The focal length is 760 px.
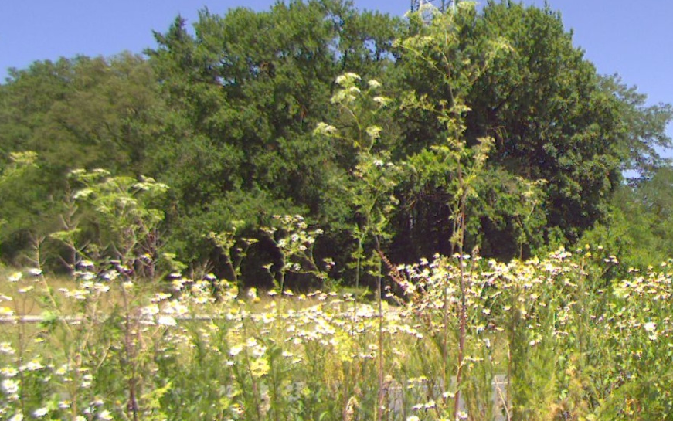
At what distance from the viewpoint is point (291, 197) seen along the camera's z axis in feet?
167

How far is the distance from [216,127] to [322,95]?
4654 centimetres

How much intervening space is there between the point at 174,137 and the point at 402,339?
44.1m

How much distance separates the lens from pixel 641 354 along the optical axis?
8.05 feet

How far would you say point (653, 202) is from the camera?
5566cm

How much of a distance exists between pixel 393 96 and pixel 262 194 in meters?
40.5

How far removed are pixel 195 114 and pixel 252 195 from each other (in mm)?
8485

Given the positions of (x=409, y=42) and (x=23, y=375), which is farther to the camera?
(x=23, y=375)

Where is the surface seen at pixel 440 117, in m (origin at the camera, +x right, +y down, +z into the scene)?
(0.28, -0.24, 2.02)

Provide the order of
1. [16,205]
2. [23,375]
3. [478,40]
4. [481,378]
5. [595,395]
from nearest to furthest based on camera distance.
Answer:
[478,40], [23,375], [481,378], [595,395], [16,205]

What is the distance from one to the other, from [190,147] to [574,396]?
4192 centimetres

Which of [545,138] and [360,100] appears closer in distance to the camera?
[360,100]

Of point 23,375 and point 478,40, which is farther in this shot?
point 23,375

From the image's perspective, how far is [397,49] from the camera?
2.00m

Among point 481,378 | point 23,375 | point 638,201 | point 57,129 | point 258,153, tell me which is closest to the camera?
point 23,375

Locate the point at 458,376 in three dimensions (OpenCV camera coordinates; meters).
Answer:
(0.42, 0.55, 2.58)

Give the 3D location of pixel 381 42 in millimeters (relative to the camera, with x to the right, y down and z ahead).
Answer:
(117, -391, 1915)

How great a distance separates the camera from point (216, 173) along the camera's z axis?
44453 mm

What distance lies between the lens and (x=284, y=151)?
43012 millimetres

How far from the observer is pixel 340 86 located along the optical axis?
7.11 ft

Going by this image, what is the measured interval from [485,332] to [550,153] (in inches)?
1903

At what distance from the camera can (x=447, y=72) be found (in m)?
1.97

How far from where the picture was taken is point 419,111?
209cm
